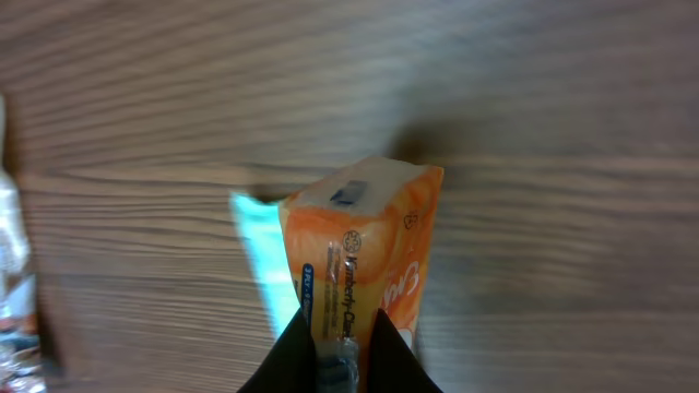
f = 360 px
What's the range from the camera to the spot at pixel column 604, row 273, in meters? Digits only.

0.168

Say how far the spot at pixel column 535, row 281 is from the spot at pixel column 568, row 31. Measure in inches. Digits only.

4.6

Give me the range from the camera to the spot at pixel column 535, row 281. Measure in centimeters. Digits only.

17.6

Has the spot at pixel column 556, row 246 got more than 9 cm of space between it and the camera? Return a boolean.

True

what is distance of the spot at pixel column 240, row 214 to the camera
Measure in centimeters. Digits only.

18.1

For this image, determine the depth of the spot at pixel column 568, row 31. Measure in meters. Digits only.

0.147

